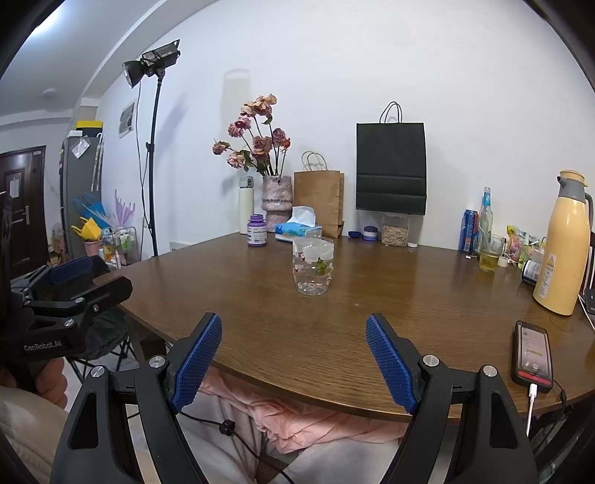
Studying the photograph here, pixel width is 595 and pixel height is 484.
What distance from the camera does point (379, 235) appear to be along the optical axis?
2.873 ft

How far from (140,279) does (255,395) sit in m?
0.352

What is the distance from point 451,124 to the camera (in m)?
0.636

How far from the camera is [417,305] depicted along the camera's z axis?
1.157ft

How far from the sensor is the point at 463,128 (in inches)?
24.35

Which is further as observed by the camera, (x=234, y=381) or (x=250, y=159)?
(x=250, y=159)

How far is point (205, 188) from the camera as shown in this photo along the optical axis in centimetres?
121.2

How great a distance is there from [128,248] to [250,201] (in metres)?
1.374

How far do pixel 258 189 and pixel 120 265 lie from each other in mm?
1451

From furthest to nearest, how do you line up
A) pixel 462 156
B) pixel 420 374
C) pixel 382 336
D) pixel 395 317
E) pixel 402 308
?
pixel 462 156 → pixel 402 308 → pixel 395 317 → pixel 382 336 → pixel 420 374

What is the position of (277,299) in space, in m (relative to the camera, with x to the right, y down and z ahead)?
(-0.028, 0.079, 0.382)

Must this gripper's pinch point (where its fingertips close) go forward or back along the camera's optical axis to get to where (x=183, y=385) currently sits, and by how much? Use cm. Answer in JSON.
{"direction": "back", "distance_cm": 6.4}

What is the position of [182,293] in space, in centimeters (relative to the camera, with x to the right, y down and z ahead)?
(-20.9, 7.5, 38.7)

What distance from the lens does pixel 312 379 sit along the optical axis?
0.207 metres

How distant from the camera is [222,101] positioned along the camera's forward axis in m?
1.029

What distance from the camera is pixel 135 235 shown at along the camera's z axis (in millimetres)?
1640

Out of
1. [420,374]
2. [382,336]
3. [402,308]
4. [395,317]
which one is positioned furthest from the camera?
[402,308]

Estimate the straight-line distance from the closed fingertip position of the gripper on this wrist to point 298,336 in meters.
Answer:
0.168

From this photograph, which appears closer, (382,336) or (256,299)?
(382,336)

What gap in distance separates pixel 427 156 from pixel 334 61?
58.9cm

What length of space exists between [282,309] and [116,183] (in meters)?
2.355

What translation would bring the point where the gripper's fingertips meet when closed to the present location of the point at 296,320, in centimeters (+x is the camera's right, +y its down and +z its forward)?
(0.2, 6.1, 19.0)

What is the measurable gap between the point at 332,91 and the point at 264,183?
0.512 m

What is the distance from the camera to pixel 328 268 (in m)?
0.385

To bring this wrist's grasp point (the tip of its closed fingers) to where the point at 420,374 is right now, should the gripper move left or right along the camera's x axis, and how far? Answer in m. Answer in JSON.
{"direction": "right", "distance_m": 0.046}

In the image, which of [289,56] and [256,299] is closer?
[256,299]

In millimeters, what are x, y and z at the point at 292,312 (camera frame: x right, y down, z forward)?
(-2, 90, 341)
